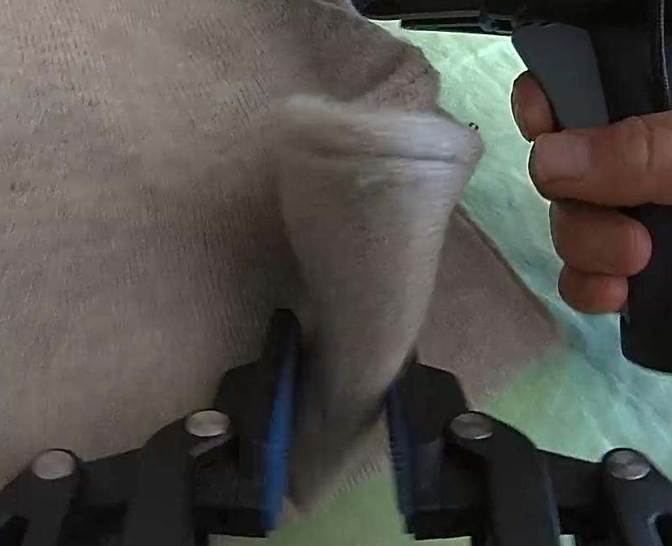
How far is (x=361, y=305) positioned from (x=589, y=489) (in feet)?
0.18

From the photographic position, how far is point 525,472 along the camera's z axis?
0.07 m

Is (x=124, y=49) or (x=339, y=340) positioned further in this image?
(x=124, y=49)

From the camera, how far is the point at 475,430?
8.4 cm

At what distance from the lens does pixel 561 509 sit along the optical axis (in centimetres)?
7.1

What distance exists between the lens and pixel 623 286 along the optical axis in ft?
0.44

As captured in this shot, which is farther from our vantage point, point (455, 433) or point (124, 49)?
point (124, 49)

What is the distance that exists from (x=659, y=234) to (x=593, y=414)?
0.241 ft

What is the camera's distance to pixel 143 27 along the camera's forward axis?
14.5cm

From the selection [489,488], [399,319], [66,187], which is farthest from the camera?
[66,187]

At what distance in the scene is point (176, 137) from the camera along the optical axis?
137mm

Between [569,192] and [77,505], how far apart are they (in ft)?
0.44

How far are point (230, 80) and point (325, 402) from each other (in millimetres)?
99

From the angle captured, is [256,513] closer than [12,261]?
Yes

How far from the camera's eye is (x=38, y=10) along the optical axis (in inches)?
5.15

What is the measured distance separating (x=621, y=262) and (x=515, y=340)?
0.05 metres

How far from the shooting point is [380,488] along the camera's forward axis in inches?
5.50

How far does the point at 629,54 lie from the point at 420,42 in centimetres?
15.0

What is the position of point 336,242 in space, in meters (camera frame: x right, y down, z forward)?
(0.000, -0.006, 0.096)

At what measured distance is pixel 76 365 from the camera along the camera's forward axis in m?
0.12

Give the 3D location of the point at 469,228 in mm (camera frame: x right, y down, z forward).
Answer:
(49, -16, 186)

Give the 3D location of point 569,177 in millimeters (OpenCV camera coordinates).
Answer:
(62, -24, 125)

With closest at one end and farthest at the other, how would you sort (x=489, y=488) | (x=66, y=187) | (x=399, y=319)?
(x=489, y=488) < (x=399, y=319) < (x=66, y=187)
